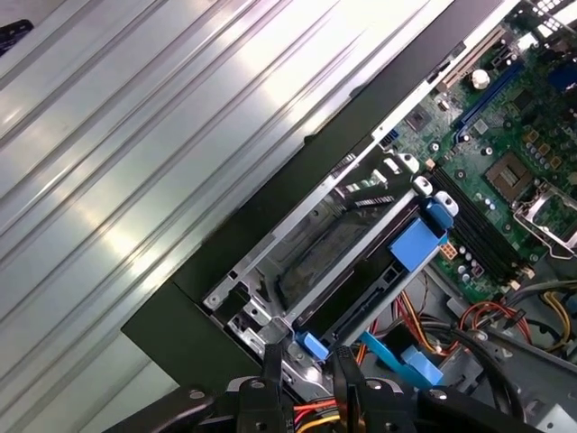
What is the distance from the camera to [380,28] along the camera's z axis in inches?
14.59

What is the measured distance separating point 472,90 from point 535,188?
12.1 cm

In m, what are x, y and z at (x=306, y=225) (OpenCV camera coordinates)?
(0.017, 0.004, 0.357)

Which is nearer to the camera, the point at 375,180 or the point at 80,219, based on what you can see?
the point at 375,180

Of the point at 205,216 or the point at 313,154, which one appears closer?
the point at 313,154

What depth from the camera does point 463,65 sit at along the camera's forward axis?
0.348 metres

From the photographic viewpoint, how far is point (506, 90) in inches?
14.38

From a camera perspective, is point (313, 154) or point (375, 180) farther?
point (375, 180)

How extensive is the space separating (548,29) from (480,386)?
369mm

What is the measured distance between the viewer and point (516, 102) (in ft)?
1.192

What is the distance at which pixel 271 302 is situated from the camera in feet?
0.774

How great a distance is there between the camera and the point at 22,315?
33.4 centimetres

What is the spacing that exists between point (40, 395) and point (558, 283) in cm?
52.2

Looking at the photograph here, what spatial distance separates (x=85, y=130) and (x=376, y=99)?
0.285m

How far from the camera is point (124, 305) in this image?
34.4cm

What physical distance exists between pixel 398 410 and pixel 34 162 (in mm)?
376

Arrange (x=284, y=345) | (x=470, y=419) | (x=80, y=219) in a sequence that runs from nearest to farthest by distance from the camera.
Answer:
(x=470, y=419) < (x=284, y=345) < (x=80, y=219)

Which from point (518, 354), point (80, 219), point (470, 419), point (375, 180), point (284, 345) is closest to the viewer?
point (470, 419)

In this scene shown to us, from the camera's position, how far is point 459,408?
0.097 m

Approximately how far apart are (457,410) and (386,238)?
0.122m

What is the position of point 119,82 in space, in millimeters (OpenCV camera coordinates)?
(-163, -134, 341)

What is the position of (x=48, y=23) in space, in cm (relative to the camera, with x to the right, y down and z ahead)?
(-22.6, -18.6, 33.1)

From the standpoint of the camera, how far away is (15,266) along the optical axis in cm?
33.3
